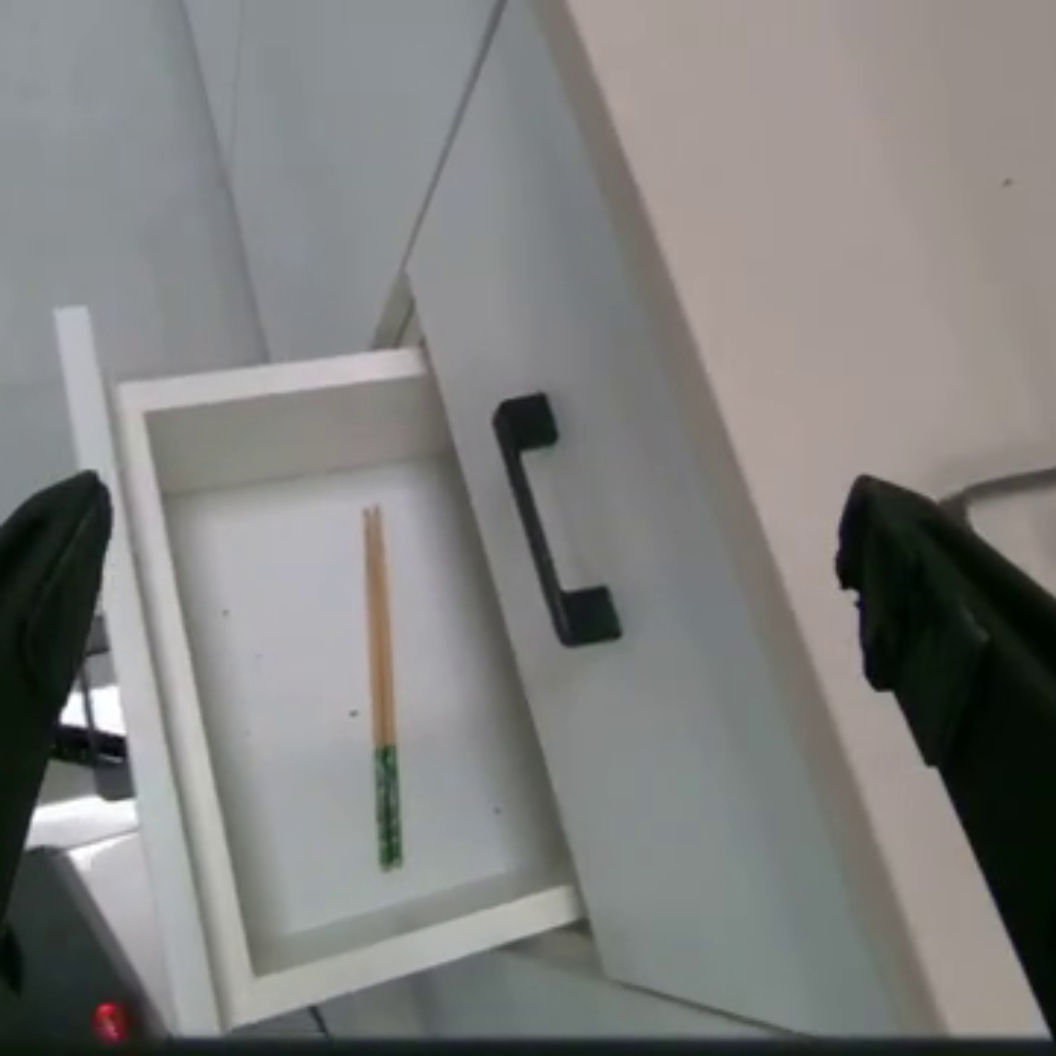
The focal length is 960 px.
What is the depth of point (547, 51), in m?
0.306
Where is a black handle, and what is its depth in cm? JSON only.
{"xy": [585, 617], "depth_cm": 36.5}
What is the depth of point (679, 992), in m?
0.364
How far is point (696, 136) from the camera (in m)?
0.285
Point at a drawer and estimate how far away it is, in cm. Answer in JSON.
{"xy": [247, 459], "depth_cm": 60.8}
